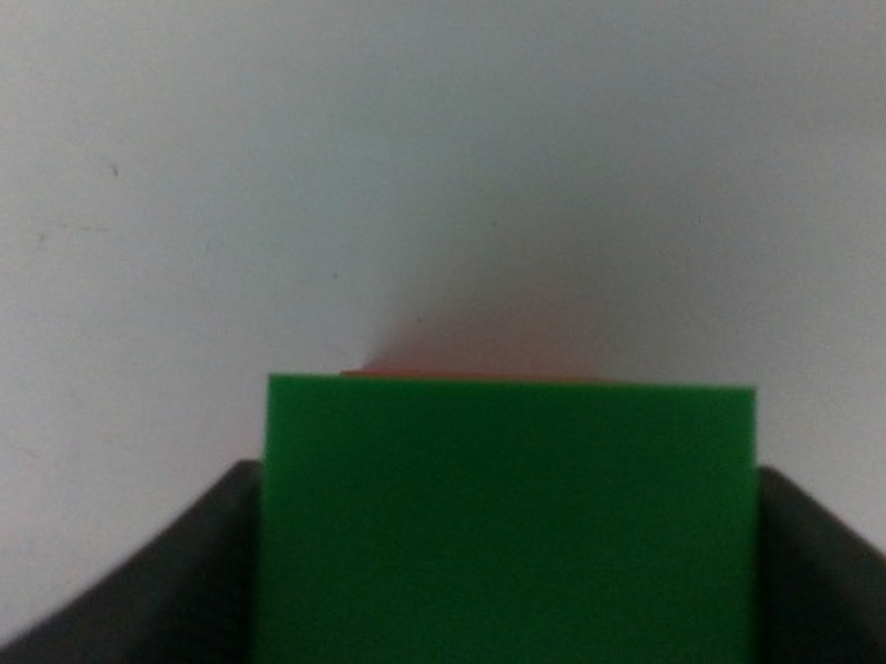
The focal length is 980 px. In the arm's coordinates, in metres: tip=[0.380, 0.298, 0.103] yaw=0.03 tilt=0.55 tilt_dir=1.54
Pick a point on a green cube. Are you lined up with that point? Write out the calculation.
Green cube: pixel (510, 512)
Where the gripper would land: (492, 542)
Error right in the image ≈ 0.000 m
Error up in the image ≈ 0.005 m
Image right, in the arm's axes = (cos(yaw), sin(yaw)) = (cos(0.03), sin(0.03)) = (1.000, 0.030)
Image up, in the arm's axes = (-sin(yaw), cos(yaw)) = (-0.030, 1.000)
Move = error right × image right + error up × image up = 0.000 × (1.000, 0.030) + 0.005 × (-0.030, 1.000) = (0.000, 0.005) m
New position = tip + move = (0.380, 0.298) + (0.000, 0.005) = (0.380, 0.303) m
Length of the move = √(0.000² + 0.005²) = 0.005 m
Lined up (within 0.02 m)? 0.005 < 0.02, so yes
